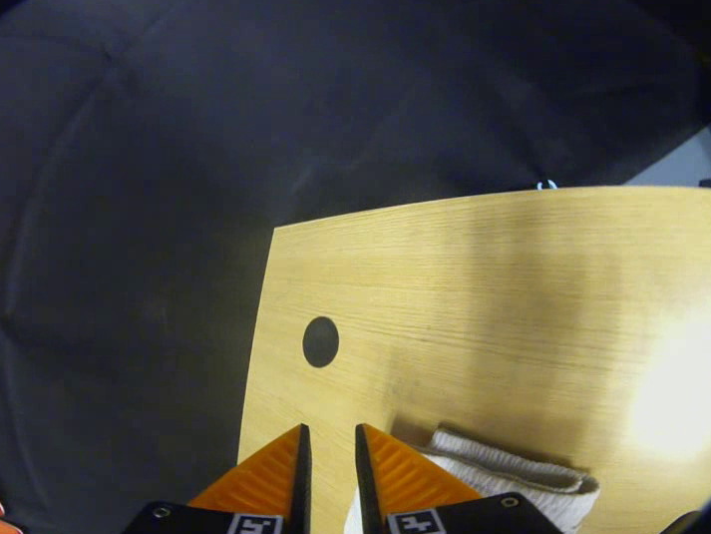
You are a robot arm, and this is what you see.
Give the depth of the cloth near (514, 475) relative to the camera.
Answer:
5.8 inches.
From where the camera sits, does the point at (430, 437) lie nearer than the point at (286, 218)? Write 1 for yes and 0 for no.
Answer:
1
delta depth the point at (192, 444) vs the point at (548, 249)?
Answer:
5.5 inches.
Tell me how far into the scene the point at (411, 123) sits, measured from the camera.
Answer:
18.6 inches.
